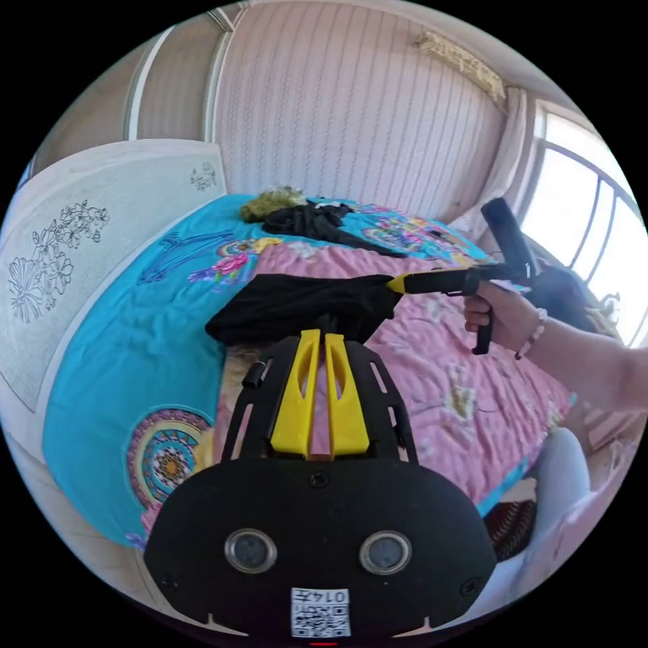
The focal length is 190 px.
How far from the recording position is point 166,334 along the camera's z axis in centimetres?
37.1

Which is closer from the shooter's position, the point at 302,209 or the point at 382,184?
the point at 302,209

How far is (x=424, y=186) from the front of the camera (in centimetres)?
169.9

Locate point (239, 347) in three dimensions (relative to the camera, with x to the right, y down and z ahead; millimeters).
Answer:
(-187, 37, 382)

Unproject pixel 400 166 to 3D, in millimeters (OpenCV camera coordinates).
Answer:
(810, -1807, 1528)

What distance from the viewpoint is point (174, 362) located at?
0.333 metres

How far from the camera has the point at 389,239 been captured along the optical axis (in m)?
1.040

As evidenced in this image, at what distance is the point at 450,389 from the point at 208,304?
2.201ft

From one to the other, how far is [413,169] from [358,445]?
2570mm

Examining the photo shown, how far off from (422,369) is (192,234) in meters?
1.174

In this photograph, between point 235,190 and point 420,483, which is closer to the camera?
point 420,483

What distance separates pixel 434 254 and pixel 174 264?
139.5 cm

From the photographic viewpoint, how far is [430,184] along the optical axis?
1.674m

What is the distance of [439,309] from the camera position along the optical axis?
616 millimetres

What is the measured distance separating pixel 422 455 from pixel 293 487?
35.0 centimetres

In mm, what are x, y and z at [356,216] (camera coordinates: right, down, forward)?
(226, -873, 1293)

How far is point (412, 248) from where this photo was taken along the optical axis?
3.320 feet

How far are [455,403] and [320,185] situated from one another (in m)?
2.161

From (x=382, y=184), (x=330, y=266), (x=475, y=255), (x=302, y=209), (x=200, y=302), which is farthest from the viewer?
(x=382, y=184)

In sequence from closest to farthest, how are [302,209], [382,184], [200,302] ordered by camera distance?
[200,302]
[302,209]
[382,184]

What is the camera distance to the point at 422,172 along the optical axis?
1.568m

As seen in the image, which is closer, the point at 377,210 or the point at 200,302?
the point at 200,302

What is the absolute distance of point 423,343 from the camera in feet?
1.560
